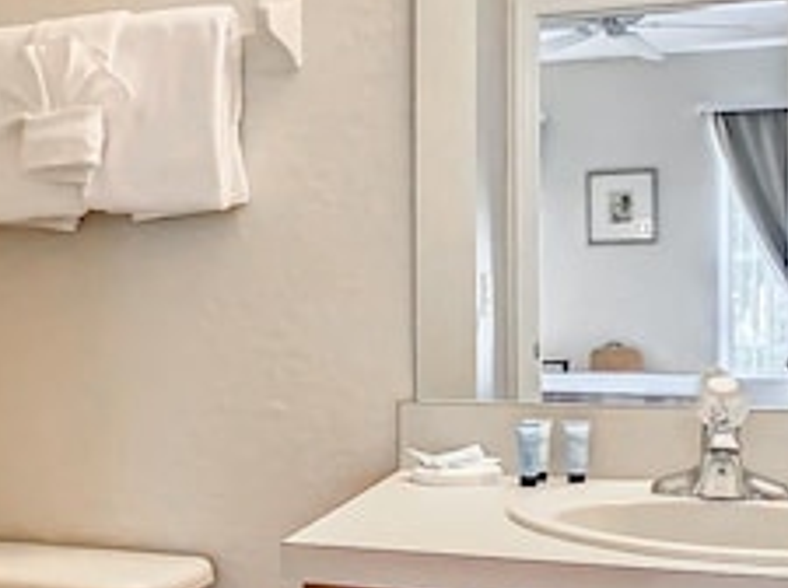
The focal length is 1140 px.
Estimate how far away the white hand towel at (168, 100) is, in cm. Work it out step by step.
Edge pixels: (170, 8), (170, 217)
True size: about 31.8 cm
Apparent size = 217 - 8 = 209 px
Depth = focal length * true size / apparent size = 1140 * 31.8 / 209 = 173.5 cm
